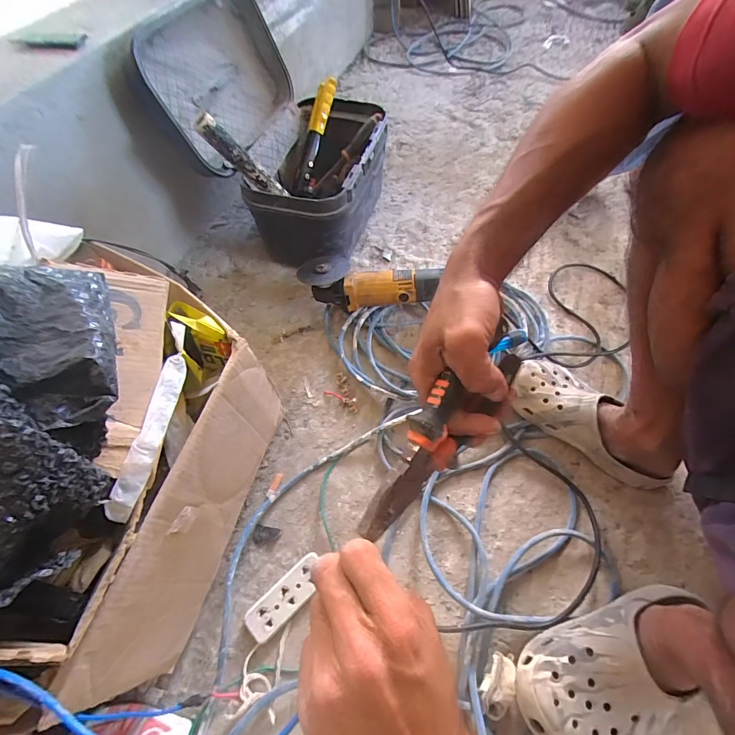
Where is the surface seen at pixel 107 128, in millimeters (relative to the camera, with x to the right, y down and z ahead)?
(-398, -366, 568)

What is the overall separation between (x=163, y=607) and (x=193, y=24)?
0.85m

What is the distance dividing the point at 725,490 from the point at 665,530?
175 mm

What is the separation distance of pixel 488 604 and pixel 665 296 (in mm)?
397

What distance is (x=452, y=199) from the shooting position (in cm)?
87.8

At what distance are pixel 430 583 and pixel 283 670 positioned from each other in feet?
0.67

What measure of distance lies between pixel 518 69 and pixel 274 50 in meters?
0.82

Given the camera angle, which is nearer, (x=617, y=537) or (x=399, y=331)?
(x=617, y=537)

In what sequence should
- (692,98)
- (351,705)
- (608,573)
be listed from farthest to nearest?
(608,573) > (692,98) > (351,705)

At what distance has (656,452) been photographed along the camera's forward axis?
19.55 inches

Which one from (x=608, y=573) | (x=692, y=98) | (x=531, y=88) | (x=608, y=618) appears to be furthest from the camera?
(x=531, y=88)

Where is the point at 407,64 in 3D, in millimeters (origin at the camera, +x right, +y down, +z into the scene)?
(122, -926, 1135)

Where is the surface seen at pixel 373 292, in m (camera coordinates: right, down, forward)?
(0.011, -0.133, 0.657)

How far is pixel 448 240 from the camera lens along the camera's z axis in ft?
2.67

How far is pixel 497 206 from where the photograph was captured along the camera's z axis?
0.924ft

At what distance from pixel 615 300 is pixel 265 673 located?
0.82 metres

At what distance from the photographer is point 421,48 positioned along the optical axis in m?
1.18

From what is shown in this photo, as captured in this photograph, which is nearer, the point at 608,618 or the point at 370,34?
the point at 608,618

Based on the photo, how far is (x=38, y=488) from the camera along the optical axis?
244mm

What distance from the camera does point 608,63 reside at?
0.915ft

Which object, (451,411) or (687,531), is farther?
(687,531)

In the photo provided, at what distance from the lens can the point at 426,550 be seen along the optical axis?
48.7 cm

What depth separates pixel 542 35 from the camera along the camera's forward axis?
1215 millimetres
